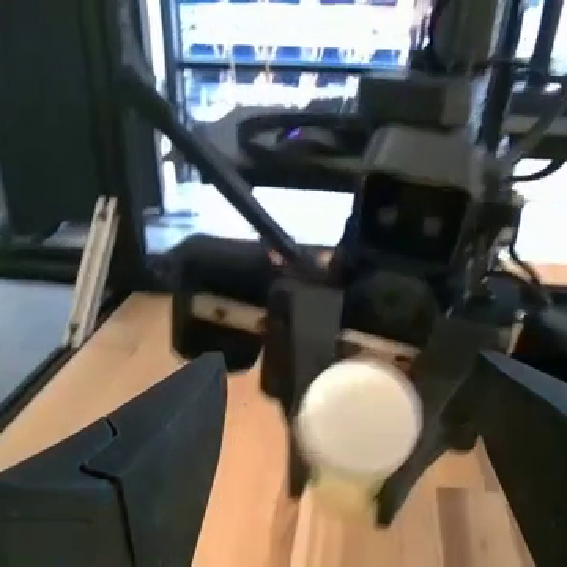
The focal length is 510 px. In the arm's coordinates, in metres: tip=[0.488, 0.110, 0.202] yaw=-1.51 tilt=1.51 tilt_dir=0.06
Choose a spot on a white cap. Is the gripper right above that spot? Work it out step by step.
White cap: pixel (356, 418)
Where the gripper would land: (353, 403)
Error right in the picture ≈ 0.001 m
Error up in the picture ≈ -0.002 m
Picture right, in the arm's axes = (cos(yaw), sin(yaw)) = (cos(-1.51), sin(-1.51)) = (0.061, -0.998)
Picture up, in the arm's axes = (-sin(yaw), cos(yaw)) = (0.998, 0.061)
Move = error right · picture right + error up · picture up = 0.001 · (0.061, -0.998) + (-0.002) · (0.998, 0.061) = (-0.002, -0.001) m
Target = tip + move = (0.488, 0.110) + (-0.002, -0.001) = (0.486, 0.109) m
Distance to move = √((-0.002)² + (-0.001)²) = 0.002 m
Lined up (within 0.02 m)? 0.002 < 0.02, so yes
